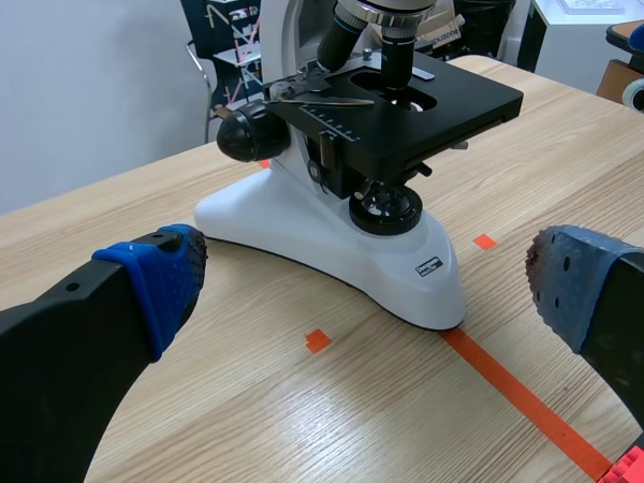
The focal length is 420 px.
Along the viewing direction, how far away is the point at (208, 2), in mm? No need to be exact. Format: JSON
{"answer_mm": 1246}

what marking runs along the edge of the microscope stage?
There's a ruler-like scale with white tick marks and numbers.

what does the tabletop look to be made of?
Light wood or wood-look laminate

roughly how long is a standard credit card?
A standard credit card is about 8.6 cm long.

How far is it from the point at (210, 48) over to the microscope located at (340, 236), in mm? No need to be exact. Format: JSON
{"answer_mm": 1164}

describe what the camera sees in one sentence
A white and black microscope stands on a light wooden table marked with orange tape, with two dark gripper fingers with blue pads reaching in from the sides.

